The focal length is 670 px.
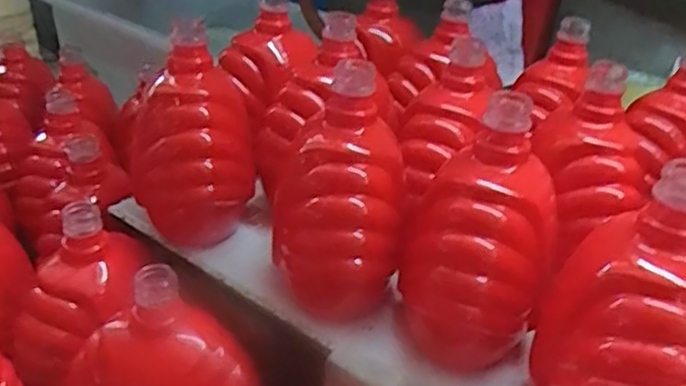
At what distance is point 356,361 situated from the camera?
389 millimetres

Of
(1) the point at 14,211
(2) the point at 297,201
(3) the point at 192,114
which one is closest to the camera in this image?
(2) the point at 297,201

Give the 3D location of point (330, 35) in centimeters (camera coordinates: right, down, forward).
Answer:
(-1.0, -12.4, 52.7)

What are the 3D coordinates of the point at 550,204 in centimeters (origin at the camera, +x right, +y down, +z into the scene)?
(13.1, 0.7, 42.3)

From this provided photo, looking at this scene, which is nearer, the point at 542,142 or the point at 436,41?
the point at 542,142

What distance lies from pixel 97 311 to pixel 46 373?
61mm

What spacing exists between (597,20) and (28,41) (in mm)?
725

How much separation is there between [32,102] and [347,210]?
561mm

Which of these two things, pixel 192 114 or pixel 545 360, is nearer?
pixel 545 360

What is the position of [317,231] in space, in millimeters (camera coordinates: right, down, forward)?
(-17, 25, 432)

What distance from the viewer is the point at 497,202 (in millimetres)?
393

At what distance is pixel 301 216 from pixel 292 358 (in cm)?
11.5

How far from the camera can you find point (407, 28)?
692mm

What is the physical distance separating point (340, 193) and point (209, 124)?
0.443 ft

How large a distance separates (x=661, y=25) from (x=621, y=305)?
0.62 metres

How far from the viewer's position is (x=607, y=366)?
332mm

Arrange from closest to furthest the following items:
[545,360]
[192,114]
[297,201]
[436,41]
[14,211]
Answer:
[545,360]
[297,201]
[192,114]
[436,41]
[14,211]

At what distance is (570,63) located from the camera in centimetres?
58.4

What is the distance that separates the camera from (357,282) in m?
0.44

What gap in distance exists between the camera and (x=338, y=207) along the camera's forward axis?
1.381 ft

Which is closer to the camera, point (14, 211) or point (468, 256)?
point (468, 256)

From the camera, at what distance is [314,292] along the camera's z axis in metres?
0.45

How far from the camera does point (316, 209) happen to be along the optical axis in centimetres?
42.9
